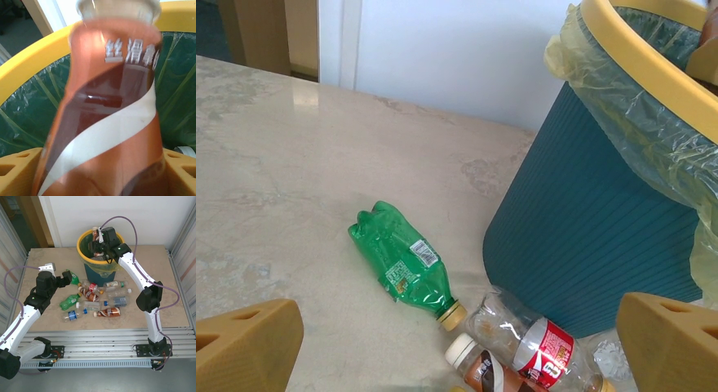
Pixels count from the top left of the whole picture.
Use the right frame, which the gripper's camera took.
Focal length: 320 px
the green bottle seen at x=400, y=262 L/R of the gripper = left
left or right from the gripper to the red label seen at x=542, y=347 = right
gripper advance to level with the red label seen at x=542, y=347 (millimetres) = 140
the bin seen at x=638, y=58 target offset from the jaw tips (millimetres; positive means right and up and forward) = (+96, +64, +113)
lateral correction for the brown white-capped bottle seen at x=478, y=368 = right
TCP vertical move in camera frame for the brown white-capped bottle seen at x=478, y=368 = down
